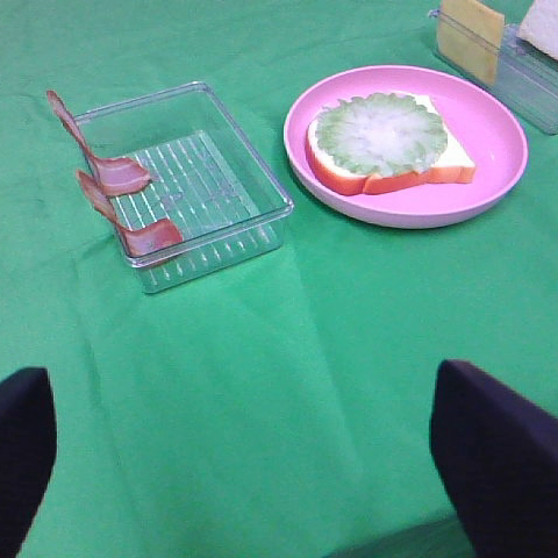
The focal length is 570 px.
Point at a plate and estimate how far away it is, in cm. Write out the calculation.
Location: (489, 133)
Edge pixels: (284, 139), (527, 154)
Span in the image = sqrt((527 - 284)^2 + (154 - 139)^2) = 243 px
Actual span: about 20.7 cm
Depth = focal length * actual span / span in the image = 570 * 20.7 / 243 = 48.6 cm
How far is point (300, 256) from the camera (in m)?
0.464
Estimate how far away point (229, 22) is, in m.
0.715
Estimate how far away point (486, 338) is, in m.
0.410
